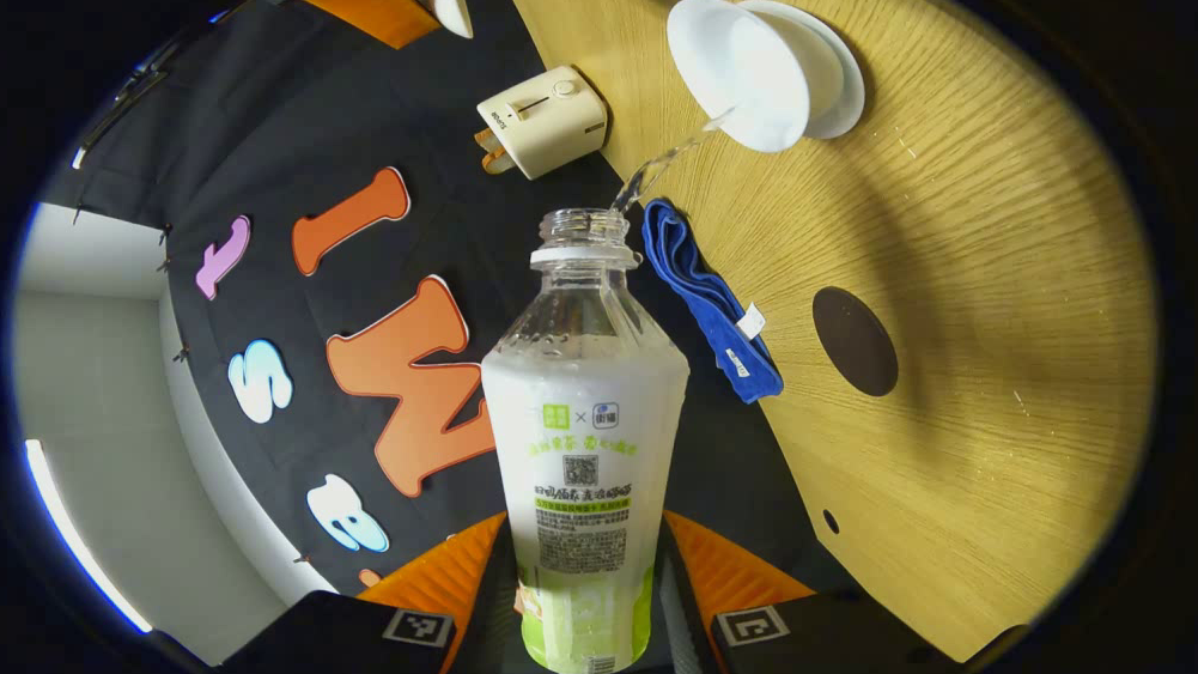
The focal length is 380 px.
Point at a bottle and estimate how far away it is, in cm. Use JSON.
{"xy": [583, 443], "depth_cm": 8.6}
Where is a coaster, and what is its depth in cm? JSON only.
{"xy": [855, 339], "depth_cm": 21.5}
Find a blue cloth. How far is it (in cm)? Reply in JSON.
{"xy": [707, 301], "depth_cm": 42.7}
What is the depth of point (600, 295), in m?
0.10
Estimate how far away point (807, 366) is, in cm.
32.1
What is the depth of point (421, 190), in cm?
58.7
